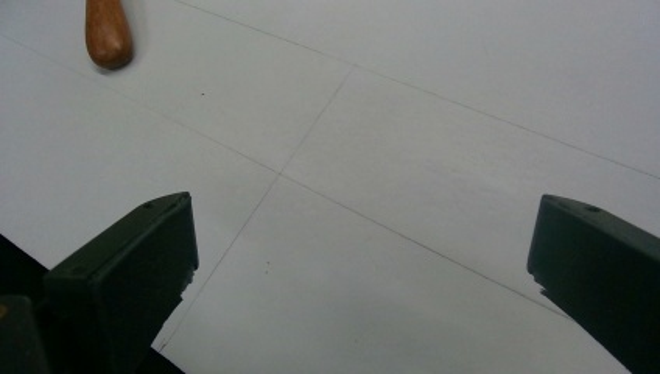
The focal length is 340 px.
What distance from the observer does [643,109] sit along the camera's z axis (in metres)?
0.200

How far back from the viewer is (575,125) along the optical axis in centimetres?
19.9

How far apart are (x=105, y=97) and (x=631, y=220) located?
1.075 ft

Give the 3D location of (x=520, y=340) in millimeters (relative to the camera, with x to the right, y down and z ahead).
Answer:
(88, 71, 154)

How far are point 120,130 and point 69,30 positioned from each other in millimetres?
119

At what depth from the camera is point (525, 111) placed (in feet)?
0.672

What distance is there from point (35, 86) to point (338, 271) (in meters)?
0.257

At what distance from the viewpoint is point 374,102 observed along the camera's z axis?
0.706 ft

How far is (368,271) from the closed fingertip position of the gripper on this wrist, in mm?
71

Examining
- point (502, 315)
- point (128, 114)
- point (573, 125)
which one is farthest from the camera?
point (128, 114)

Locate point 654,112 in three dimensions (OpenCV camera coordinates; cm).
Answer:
(19.2, -4.3, 19.9)

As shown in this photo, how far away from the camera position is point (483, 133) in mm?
201

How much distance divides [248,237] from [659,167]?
228 millimetres

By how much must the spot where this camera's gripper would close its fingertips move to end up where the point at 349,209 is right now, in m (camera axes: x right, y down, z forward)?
(0.002, 0.006, 0.074)

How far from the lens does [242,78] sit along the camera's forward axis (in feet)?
0.759

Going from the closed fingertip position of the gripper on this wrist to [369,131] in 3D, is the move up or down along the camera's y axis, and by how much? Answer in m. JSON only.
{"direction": "up", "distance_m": 0.040}

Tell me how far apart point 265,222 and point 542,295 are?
14.4cm

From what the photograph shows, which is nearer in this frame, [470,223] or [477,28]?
[470,223]

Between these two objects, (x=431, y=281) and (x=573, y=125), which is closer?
(x=431, y=281)

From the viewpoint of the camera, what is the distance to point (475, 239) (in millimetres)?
175

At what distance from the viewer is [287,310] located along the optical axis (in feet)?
0.545

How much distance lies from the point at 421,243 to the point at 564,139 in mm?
108

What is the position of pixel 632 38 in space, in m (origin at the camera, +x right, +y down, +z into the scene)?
(0.200, -0.098, 0.222)

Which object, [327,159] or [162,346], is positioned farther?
[327,159]

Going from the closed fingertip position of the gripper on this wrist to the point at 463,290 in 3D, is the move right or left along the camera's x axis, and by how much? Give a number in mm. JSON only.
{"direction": "right", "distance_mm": 56}

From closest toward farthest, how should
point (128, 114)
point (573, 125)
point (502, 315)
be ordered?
point (502, 315) < point (573, 125) < point (128, 114)

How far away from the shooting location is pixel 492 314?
0.159 m
